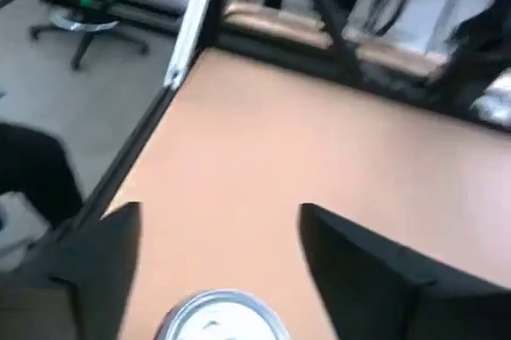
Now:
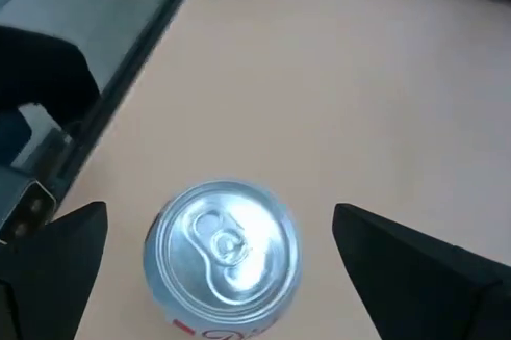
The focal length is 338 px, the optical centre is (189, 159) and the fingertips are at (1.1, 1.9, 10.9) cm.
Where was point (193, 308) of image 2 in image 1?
out of view
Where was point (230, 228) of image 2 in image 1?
[229, 336]
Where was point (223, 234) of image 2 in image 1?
out of view
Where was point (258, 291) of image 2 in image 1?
out of view
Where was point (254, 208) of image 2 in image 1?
[248, 316]
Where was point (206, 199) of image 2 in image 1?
[207, 309]
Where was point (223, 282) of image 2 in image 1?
out of view
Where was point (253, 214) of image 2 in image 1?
[247, 323]
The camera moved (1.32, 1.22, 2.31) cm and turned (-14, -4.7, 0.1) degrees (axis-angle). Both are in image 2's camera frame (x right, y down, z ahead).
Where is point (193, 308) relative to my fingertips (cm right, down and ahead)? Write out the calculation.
Same point in image 1: out of view, so can't triangulate
Depth by eye ≈ 11.6 cm
Right of the camera = (x - centre x) * depth / focal length = (193 - 189) * 11.6 / 338 = 0.1 cm
Down from the camera = (y - centre y) * depth / focal length = (308 - 159) * 11.6 / 338 = 5.1 cm
Offset = (right, down, depth) - fingertips = (0.1, 5.1, 11.6) - (1.1, 1.9, 10.9) = (-1.0, 3.2, 0.7) cm
Between the fingers? no
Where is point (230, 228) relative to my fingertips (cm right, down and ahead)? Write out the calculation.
Same point in image 1: (229, 336)
Lens distortion: small
With the camera's turn undone = (229, 336) rotated by (14, 4.7, -0.1) degrees = (253, 242)
Disparity in x = 253 - 230 = 23 px
Pixels from centre = 253 - 189 = 64 px
Depth = (focal length * move right - pixels from centre * move ahead) / disparity = (338 * 1.32 - 64 * 2.31) / 23 = (446.16 - 147.84) / 23 = 298.32 / 23 = 13.0 cm
Right of the camera = (x - centre x) * depth / focal length = (230 - 189) * 13.0 / 338 = 1.6 cm
Down from the camera = (y - centre y) * depth / focal length = (228 - 159) * 13.0 / 338 = 2.7 cm
Offset = (right, down, depth) - fingertips = (1.6, 2.7, 13.0) - (1.1, 1.9, 10.9) = (0.5, 0.8, 2.1) cm
Between the fingers? no
